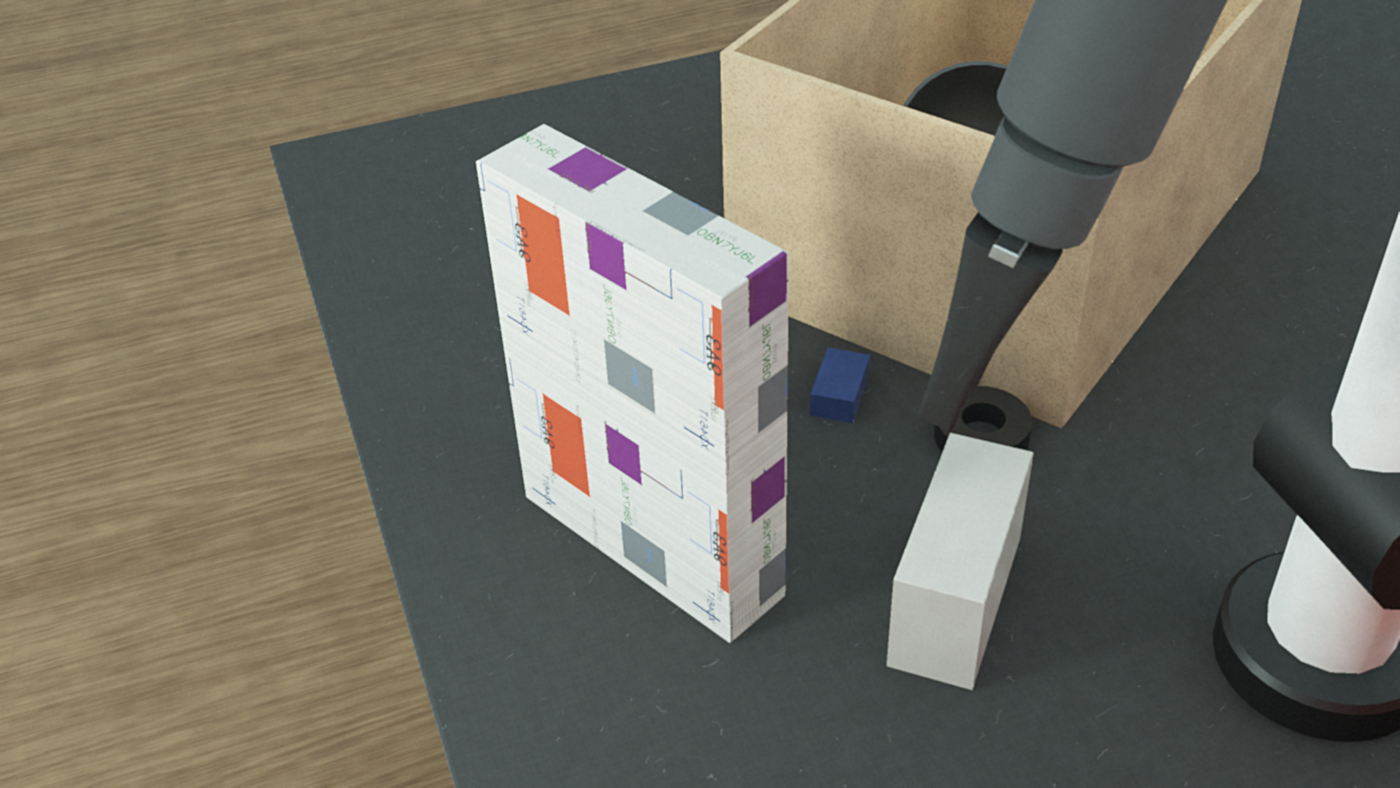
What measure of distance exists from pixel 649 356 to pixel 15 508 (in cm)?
161.4

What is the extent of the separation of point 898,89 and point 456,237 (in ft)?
1.364

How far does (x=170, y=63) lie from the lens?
10.203 ft

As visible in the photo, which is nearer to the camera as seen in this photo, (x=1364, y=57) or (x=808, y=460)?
(x=808, y=460)

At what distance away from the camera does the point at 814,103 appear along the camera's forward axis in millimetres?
1102

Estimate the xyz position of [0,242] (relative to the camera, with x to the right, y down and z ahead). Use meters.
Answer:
(-1.206, -0.261, 2.670)

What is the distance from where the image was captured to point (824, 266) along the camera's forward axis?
1190 mm

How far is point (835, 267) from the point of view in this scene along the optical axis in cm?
118.4

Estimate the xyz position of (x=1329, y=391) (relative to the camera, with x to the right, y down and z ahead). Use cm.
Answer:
(35.0, -0.1, 86.2)

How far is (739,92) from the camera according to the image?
1139 mm

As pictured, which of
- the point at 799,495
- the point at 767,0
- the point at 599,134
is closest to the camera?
the point at 799,495

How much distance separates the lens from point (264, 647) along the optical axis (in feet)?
6.527

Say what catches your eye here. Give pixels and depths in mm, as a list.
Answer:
- box (645, 372): 902 mm

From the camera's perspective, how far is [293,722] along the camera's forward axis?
1.901 meters

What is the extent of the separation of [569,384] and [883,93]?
53.1 cm

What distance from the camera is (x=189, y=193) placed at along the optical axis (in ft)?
9.067

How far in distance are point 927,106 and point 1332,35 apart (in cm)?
57.6

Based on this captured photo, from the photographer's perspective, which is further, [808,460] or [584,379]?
[808,460]
